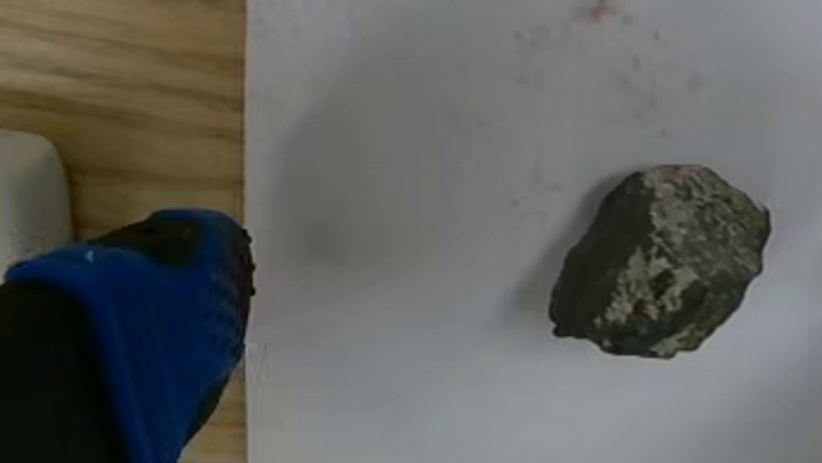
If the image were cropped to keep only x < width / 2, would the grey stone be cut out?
yes
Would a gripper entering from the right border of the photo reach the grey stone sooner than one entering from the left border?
yes
